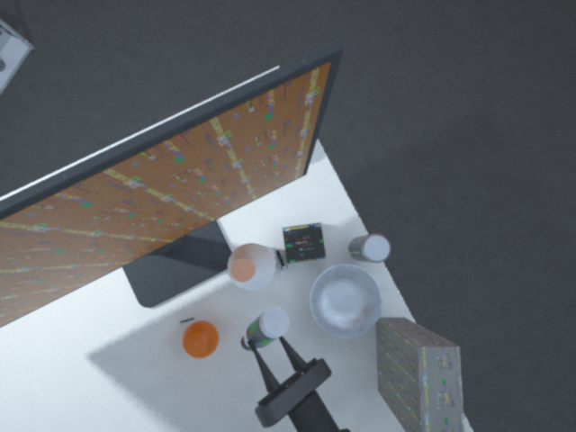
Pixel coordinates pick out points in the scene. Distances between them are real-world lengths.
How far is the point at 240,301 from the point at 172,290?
0.145 m

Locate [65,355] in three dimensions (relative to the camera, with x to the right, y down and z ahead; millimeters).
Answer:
(-463, 291, 710)

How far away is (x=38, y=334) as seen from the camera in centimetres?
71.4

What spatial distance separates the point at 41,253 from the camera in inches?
12.67

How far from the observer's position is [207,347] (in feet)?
2.154

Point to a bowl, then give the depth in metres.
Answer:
(346, 301), 0.725 metres

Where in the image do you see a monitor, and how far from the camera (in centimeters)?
(164,193), 32.9 centimeters

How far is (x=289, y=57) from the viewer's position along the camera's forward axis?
170.4 cm

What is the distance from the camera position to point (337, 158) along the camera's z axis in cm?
165.3

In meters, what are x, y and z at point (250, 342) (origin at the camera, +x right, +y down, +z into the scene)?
(-0.061, 0.206, 0.557)

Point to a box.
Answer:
[419,376]

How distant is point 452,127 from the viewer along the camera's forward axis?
167.8cm

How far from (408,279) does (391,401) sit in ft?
3.423

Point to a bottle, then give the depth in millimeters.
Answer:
(266,328), 520 millimeters

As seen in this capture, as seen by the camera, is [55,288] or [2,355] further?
[2,355]

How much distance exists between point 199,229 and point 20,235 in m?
0.471

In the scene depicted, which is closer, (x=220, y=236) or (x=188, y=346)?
(x=188, y=346)

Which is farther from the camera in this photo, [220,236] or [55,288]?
[220,236]

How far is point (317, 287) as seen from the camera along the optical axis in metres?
0.711

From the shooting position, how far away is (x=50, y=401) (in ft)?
2.297

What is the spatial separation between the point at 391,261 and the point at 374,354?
93.9cm
